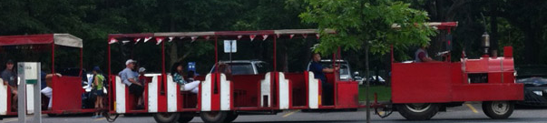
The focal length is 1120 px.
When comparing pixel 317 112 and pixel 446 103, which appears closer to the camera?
pixel 446 103

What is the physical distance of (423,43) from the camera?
17.2m

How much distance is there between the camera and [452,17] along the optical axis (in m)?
39.3

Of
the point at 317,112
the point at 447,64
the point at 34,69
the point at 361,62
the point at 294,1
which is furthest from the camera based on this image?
the point at 361,62

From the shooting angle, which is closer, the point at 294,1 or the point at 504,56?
the point at 504,56

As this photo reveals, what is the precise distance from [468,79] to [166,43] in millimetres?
7063

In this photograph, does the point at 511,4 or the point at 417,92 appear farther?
the point at 511,4

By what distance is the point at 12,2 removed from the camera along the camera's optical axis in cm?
4266

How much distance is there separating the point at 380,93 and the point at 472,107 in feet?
26.5

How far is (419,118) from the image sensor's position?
23.2 m

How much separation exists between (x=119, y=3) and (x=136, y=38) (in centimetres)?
2804

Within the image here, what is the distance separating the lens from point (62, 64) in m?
47.2

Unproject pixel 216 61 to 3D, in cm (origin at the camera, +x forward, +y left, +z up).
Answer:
(2393, 122, 0)

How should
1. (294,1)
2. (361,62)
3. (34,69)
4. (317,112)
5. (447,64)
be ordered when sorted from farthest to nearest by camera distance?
(361,62)
(294,1)
(317,112)
(447,64)
(34,69)

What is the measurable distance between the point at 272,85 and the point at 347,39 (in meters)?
6.96

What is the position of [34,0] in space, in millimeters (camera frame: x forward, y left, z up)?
(43813, 9371, 2378)

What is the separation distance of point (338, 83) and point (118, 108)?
4.70 metres

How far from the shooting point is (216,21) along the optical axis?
50427 mm

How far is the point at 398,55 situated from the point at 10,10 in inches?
1066

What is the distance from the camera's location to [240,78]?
81.5ft

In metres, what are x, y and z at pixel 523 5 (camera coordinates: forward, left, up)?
(43.10, -9.66, 2.14)

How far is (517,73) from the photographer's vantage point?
1235 inches

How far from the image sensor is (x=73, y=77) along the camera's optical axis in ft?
80.0
